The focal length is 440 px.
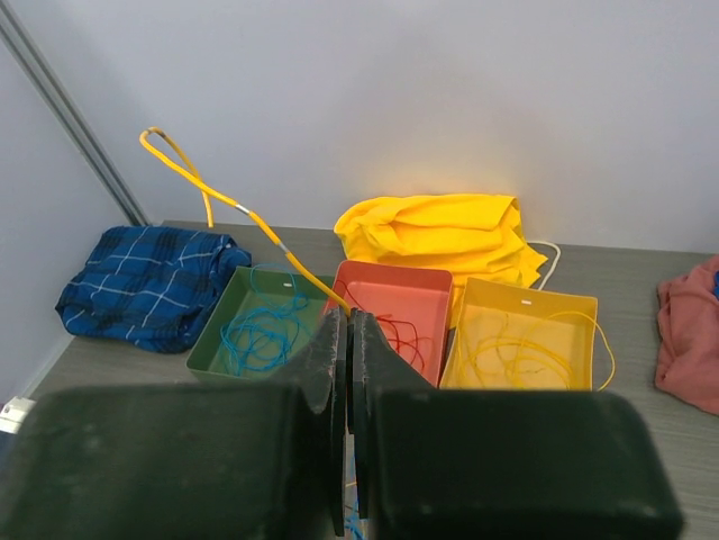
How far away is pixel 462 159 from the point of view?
69.5 centimetres

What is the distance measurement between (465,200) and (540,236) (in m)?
0.171

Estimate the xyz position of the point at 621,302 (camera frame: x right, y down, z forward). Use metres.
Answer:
(0.405, 0.051, 0.678)

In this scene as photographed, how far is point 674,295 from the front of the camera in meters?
0.618

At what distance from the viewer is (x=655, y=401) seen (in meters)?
0.571

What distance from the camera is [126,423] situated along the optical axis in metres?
0.033

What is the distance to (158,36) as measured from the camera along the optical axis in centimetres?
65.8

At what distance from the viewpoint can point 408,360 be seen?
65.4 cm

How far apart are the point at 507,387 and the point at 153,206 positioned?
0.812 m

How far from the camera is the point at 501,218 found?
2.257 feet

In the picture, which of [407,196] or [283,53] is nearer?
[283,53]

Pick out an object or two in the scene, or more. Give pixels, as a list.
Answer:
- yellow cable (261, 225)

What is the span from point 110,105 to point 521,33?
0.690m

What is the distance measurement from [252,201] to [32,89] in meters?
0.407

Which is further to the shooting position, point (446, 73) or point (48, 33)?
point (48, 33)

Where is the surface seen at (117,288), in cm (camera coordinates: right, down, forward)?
(-43.7, 3.4, 78.3)

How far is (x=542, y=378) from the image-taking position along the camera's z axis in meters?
0.612

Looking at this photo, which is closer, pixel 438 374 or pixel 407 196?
pixel 438 374
